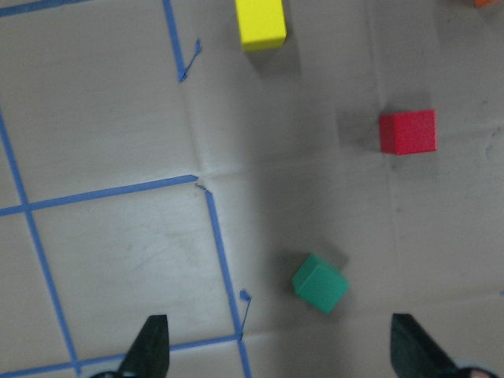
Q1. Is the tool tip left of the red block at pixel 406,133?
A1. yes

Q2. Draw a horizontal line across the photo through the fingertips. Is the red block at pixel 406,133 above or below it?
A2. above

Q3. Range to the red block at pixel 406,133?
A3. 42.6 cm

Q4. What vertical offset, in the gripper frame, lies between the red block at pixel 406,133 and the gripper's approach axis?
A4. 9.3 cm up

